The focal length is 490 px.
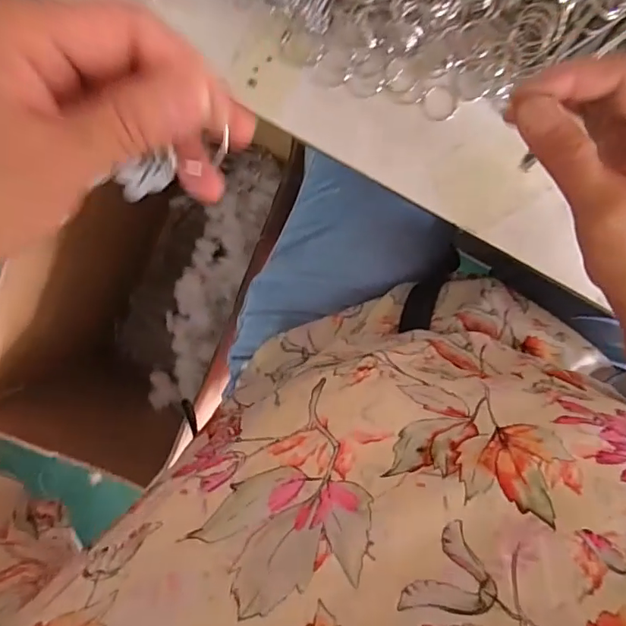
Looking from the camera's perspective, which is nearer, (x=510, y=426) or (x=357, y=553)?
(x=357, y=553)

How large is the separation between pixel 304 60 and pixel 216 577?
32.5cm

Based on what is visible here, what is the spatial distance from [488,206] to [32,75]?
0.972 feet

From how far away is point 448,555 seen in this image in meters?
0.170

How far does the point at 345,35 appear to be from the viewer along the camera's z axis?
0.337m

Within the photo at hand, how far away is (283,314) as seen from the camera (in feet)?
1.430

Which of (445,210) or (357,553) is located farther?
(445,210)

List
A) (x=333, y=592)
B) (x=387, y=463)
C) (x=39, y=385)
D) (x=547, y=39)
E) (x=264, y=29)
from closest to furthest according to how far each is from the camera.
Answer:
(x=333, y=592) < (x=387, y=463) < (x=547, y=39) < (x=264, y=29) < (x=39, y=385)

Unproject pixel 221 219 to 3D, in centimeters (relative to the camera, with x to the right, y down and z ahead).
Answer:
(-17.2, -17.7, 93.2)

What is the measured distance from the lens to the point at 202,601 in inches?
6.65

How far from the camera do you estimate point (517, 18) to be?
0.317 metres

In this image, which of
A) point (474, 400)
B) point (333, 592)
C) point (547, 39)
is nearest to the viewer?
point (333, 592)

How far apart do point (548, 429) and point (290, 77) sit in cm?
28.9

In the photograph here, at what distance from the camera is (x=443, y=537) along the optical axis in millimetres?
177

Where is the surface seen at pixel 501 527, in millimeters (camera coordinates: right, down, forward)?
(70, 80, 179)

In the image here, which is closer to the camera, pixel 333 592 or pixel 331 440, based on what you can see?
pixel 333 592

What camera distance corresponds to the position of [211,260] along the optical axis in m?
0.952

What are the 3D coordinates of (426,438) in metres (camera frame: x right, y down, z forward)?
(0.049, 0.054, 0.209)

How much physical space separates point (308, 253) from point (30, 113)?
29.1cm

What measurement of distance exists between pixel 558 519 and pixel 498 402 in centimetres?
5.9

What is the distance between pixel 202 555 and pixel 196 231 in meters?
0.925

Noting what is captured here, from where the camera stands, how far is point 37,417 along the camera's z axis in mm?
805

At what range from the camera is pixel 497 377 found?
0.810ft
